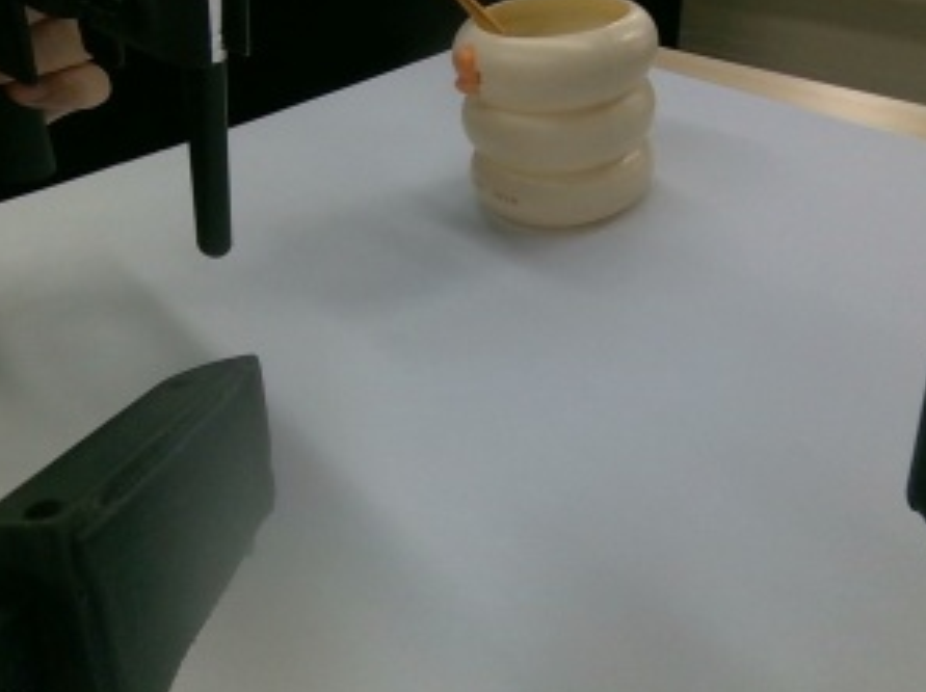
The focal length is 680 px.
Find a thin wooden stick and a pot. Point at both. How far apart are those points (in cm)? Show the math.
Thin wooden stick: pixel (472, 4), depth ~ 33.5 cm
Pot: pixel (556, 110), depth ~ 32.0 cm
Gap in the image plane ~ 7.1 cm
Depth gap = 33.5 - 32.0 = 1.5 cm
Distance = sqrt(gap in the image plane**2 + depth gap**2) = sqrt(7.1**2 + 1.5**2) = 7.3 cm
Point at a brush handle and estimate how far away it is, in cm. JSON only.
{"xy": [207, 151], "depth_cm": 21.2}
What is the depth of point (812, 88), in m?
0.53
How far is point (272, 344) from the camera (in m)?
0.31
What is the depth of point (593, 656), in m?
0.19
